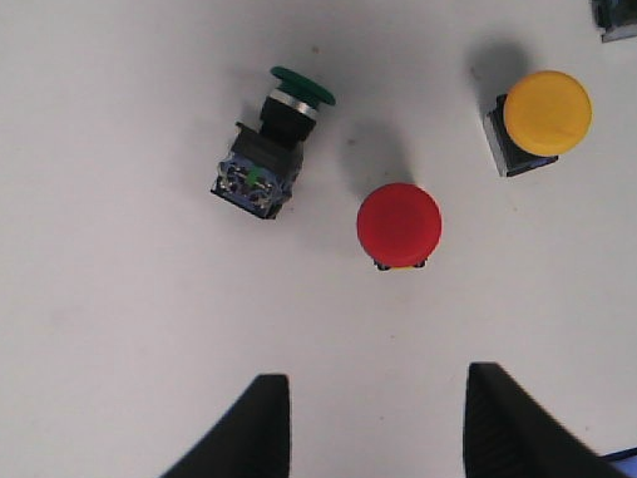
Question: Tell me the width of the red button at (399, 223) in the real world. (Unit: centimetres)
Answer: About 3.6 centimetres, judging by the image.

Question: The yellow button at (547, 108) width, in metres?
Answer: 0.037 metres, roughly.

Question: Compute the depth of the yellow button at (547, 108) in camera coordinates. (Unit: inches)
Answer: The yellow button at (547, 108) sits about 10.6 inches away.

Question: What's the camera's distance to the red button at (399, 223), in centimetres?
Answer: It's 26.9 centimetres away.

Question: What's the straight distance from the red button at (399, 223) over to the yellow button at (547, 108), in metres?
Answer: Estimated: 0.082 metres.

